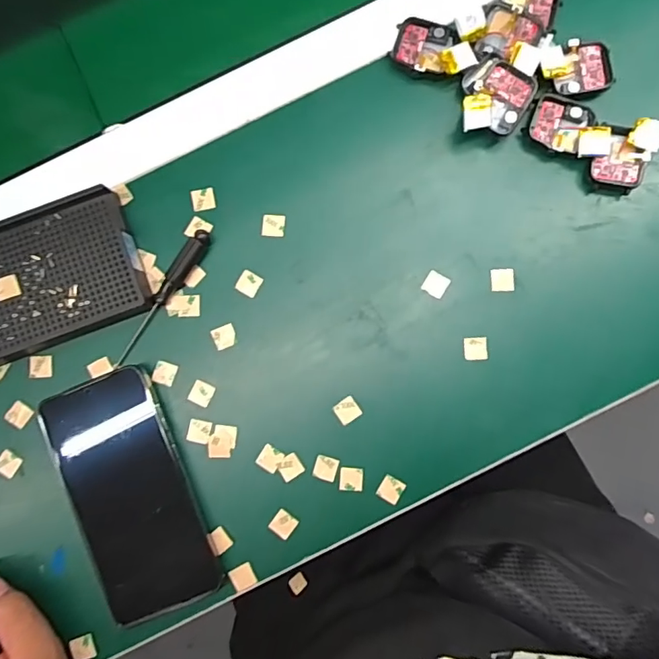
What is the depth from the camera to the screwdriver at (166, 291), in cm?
36.7
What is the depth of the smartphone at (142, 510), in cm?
35.7
